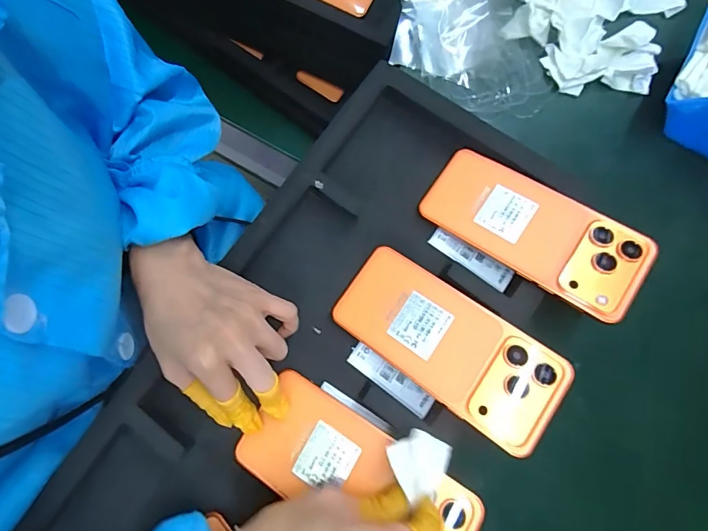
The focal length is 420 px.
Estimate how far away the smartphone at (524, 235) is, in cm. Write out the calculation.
Edges: (431, 184), (640, 288)
True span across the view ≈ 18.7 cm
Span in the image = √((640 − 431)² + (288 − 184)²) = 233 px
Distance = focal length × true span ÷ span in the image = 420 × 18.7 ÷ 233 = 33.7 cm
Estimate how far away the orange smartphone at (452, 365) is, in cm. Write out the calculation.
Edges: (353, 278), (551, 419)
True span across the view ≈ 18.4 cm
Span in the image = √((551 − 353)² + (419 − 278)²) = 243 px
Distance = focal length × true span ÷ span in the image = 420 × 18.4 ÷ 243 = 31.8 cm
